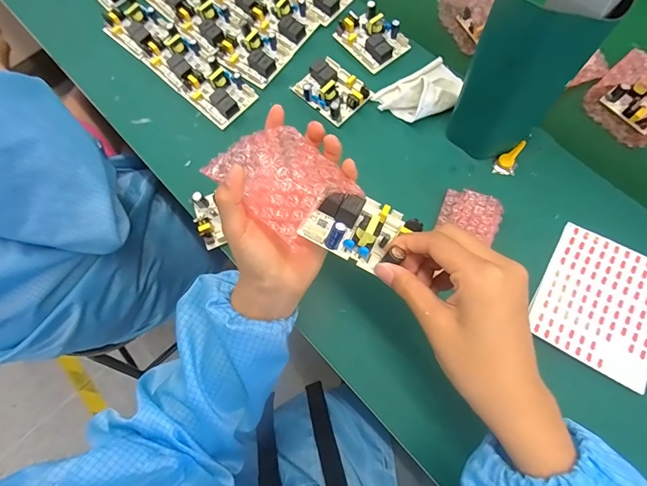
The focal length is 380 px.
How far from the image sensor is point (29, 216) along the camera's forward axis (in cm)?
40.2

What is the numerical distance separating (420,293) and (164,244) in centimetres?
50.3

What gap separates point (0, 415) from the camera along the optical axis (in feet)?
3.582

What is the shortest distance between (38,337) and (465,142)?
57.6 cm

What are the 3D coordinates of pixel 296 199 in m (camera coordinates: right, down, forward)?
(-0.018, -0.030, 0.258)

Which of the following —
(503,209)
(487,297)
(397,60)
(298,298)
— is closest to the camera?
(487,297)

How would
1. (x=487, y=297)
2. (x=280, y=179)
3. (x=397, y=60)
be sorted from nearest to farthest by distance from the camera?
(x=487, y=297) < (x=280, y=179) < (x=397, y=60)

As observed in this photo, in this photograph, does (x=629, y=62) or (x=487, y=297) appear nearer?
(x=487, y=297)

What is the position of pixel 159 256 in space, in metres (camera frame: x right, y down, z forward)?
(-0.265, 0.022, 0.613)

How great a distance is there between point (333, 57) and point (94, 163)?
0.312m

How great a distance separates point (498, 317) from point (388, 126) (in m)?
0.297

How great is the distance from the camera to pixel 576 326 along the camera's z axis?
35.7 centimetres

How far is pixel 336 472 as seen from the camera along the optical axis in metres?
0.444

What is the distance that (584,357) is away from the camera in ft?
1.137

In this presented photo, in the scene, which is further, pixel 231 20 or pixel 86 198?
pixel 231 20

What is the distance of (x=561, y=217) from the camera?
15.51 inches

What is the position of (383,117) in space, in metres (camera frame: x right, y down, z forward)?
(0.071, -0.148, 0.448)

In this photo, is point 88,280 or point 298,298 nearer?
point 298,298

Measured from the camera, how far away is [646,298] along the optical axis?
361 millimetres

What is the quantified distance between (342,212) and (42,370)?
1.194m

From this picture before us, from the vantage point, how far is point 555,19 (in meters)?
0.276

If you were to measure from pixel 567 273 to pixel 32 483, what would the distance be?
0.479 metres

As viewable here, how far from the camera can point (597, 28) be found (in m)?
0.279
